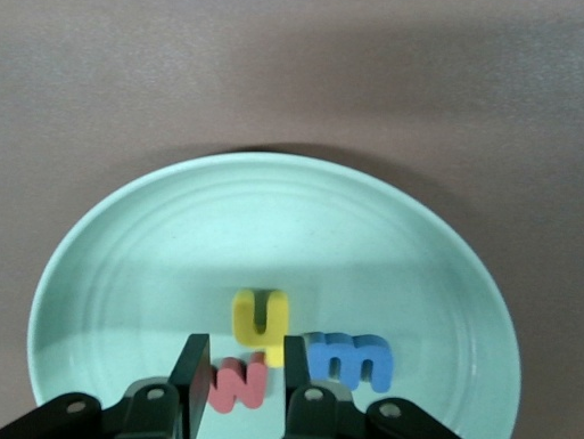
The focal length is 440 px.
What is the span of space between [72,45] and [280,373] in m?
0.17

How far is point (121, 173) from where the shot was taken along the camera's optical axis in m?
0.18

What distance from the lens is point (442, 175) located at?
17.8 centimetres

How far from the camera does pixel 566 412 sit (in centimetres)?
21.1

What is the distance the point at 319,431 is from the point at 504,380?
10.7cm

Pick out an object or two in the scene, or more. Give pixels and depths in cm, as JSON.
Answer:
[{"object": "green plate", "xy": [133, 258], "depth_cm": 18.3}]

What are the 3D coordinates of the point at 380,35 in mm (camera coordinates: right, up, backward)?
(33, 68, -163)

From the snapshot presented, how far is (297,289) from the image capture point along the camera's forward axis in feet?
0.62

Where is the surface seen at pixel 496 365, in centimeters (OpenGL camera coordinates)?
(8.0, -5.7, -17.7)

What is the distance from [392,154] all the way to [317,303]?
0.07 m

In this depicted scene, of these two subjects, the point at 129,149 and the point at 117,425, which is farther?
the point at 129,149

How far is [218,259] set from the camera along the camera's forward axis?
0.611ft

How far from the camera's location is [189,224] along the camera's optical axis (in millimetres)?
179

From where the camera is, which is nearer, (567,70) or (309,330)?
(567,70)

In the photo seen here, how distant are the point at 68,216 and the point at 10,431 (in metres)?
0.11

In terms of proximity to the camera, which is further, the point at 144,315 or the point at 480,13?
the point at 144,315

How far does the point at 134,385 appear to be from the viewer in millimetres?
126

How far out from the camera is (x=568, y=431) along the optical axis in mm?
215
